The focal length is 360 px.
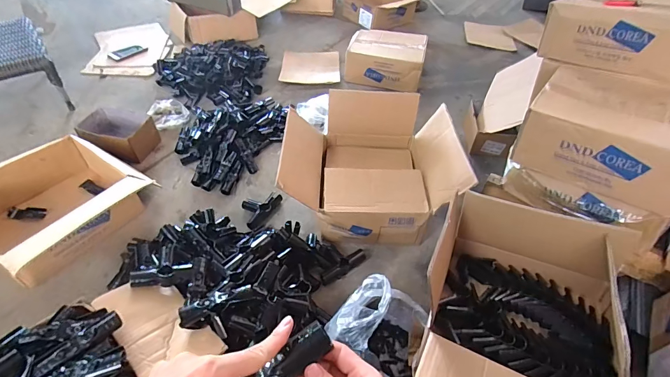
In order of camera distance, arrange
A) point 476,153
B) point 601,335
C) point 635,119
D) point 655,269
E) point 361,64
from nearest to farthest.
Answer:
point 601,335, point 635,119, point 655,269, point 476,153, point 361,64

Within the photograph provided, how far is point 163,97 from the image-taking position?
1.416 meters

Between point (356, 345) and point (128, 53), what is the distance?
5.595ft

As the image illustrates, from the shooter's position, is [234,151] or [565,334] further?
[234,151]

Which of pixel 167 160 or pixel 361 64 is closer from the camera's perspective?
pixel 167 160

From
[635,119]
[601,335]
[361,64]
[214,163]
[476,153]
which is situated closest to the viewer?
[601,335]

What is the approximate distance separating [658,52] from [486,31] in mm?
1494

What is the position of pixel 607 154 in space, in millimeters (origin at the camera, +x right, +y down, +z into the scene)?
(546, -68, 712)

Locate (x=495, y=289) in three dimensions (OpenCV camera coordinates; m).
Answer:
(0.340, 0.214, 0.754)

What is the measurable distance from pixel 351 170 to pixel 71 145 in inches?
32.45

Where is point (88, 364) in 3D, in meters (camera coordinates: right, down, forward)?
(-0.392, 0.281, 0.566)

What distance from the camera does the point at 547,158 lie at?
795mm

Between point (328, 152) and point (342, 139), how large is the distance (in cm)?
6.4

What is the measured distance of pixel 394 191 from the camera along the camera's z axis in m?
0.934

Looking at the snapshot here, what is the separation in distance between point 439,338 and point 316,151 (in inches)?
23.58

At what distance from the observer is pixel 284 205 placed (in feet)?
3.532

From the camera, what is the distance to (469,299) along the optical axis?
73.0 cm

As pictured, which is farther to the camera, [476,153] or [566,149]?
[476,153]

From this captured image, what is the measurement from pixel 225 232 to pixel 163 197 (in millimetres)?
293

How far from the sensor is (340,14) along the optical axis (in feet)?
6.909

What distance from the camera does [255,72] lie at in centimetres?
157.3

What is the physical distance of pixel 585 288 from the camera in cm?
75.7

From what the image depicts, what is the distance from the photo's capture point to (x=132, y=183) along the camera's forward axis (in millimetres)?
873
